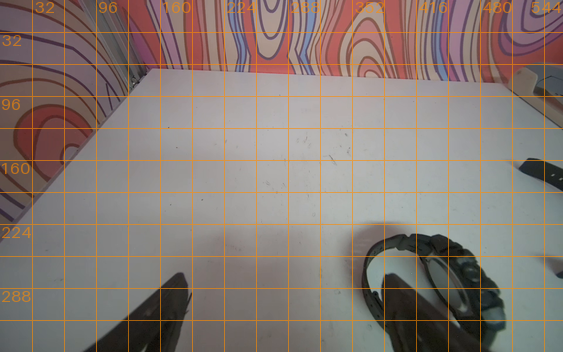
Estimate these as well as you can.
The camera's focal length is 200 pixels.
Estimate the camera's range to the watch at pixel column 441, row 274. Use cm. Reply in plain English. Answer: The image puts the watch at pixel column 441, row 274 at a depth of 14.3 centimetres.
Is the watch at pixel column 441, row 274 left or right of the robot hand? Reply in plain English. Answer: Compared with the jaws, the watch at pixel column 441, row 274 is off to the right.
